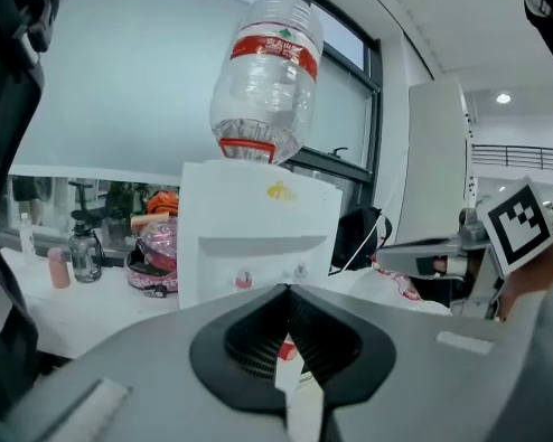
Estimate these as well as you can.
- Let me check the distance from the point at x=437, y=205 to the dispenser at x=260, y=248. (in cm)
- Just about 121.6 cm.
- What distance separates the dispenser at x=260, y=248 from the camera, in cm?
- The depth is 27.0 cm.
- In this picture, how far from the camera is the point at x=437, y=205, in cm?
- The point at x=437, y=205 sits about 83.9 cm away.
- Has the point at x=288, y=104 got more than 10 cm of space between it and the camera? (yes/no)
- yes
